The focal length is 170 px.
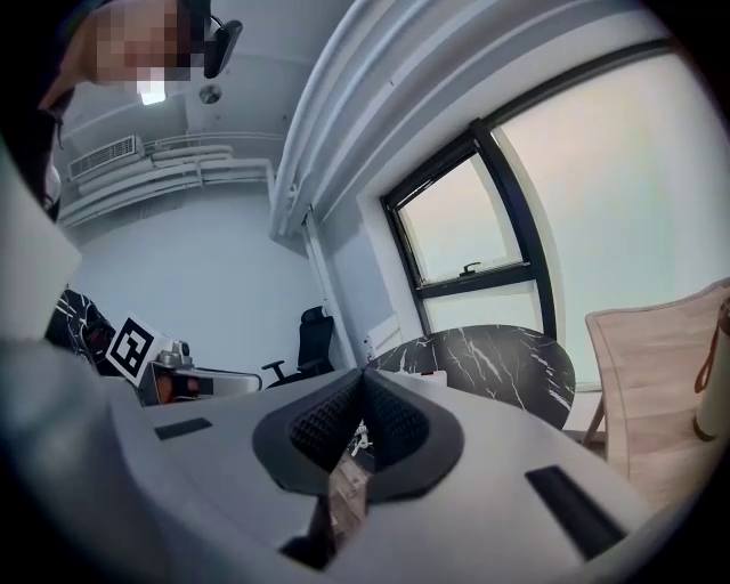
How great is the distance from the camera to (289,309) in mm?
1876

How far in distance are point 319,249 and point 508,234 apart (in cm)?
157.8

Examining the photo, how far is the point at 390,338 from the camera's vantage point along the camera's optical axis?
3.555 ft

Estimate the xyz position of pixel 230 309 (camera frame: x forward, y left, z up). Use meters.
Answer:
(1.552, 1.435, -0.231)

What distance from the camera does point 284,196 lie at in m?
1.278

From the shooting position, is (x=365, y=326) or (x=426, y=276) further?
(x=365, y=326)

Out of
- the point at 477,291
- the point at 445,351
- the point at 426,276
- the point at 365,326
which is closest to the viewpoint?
the point at 445,351

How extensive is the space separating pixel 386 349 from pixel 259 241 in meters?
1.863

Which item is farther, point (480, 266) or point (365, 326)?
point (365, 326)

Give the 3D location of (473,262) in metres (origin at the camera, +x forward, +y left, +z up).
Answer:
(1.046, -0.718, 0.167)

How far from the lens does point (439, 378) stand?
0.425 meters

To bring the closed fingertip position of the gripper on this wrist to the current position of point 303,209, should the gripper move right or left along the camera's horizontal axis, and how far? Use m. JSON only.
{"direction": "left", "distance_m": 0.591}

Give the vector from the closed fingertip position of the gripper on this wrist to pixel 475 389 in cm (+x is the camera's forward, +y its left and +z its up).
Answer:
(29.2, -31.1, -23.2)

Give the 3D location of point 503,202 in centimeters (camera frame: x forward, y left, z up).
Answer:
(74.7, -75.1, 46.9)

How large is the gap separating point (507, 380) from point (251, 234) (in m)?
2.431

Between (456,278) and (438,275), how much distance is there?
0.587 ft

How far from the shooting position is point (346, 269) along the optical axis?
5.645 feet

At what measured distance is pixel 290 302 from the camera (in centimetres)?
189.7

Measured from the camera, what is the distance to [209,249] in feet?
4.938

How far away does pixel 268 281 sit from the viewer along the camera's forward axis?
181.6 centimetres

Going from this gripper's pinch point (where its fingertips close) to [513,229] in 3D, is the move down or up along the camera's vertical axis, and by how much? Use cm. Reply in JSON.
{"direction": "up", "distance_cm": 36.9}

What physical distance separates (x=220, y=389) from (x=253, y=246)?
82.70 inches

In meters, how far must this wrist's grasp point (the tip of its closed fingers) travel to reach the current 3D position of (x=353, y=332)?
1.852

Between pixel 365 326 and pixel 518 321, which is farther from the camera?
pixel 365 326

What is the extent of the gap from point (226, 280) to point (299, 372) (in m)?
1.299

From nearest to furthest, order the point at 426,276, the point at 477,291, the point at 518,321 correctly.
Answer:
the point at 518,321 < the point at 477,291 < the point at 426,276

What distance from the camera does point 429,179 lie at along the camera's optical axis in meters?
1.065
